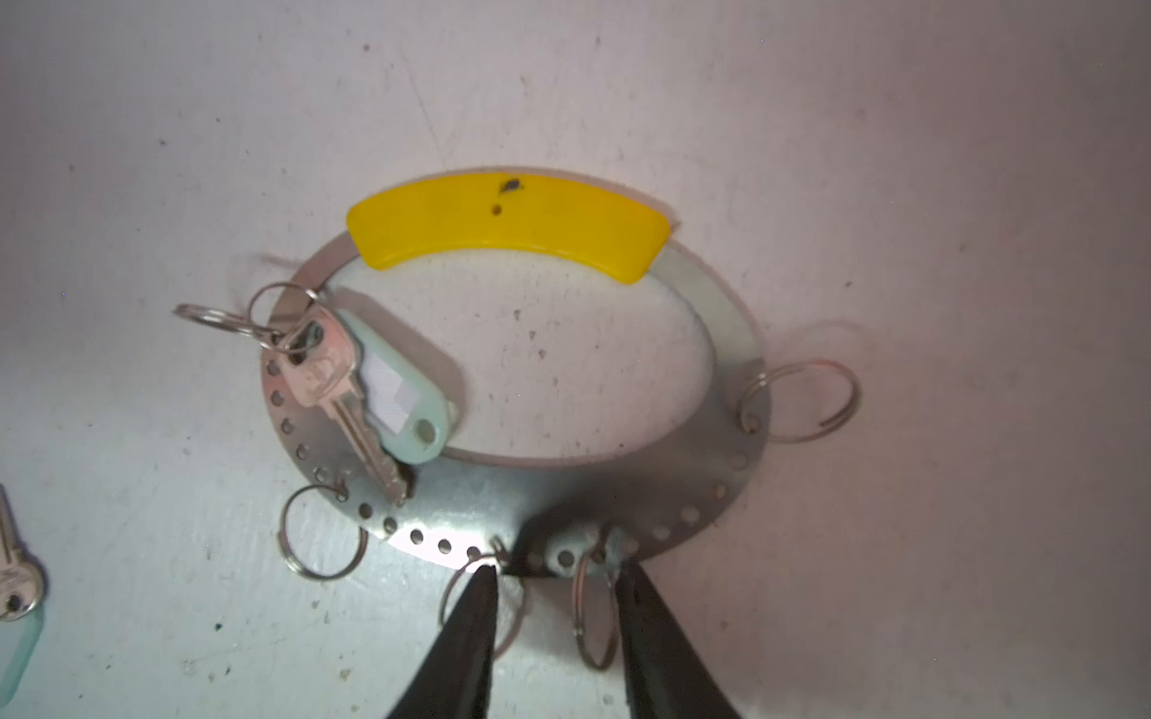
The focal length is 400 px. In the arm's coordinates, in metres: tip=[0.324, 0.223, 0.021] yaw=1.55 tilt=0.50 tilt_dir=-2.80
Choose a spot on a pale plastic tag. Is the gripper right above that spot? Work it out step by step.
Pale plastic tag: pixel (404, 386)
Where the gripper would land: (554, 566)
Error right in the image ≈ -0.041 m
Error up in the image ≈ 0.043 m
Image right, in the arm's axes = (cos(yaw), sin(yaw)) = (cos(1.55), sin(1.55)) = (0.021, 1.000)
Image up, in the arm's axes = (-sin(yaw), cos(yaw)) = (-1.000, 0.021)
Move = error right × image right + error up × image up = -0.041 × (0.021, 1.000) + 0.043 × (-1.000, 0.021) = (-0.044, -0.040) m
Target = tip + move = (0.324, 0.223) + (-0.044, -0.040) = (0.280, 0.183) m
Length of the move = √((-0.044)² + (-0.040)²) = 0.059 m
Lined up (within 0.02 m)? 0.059 ≥ 0.02, so no
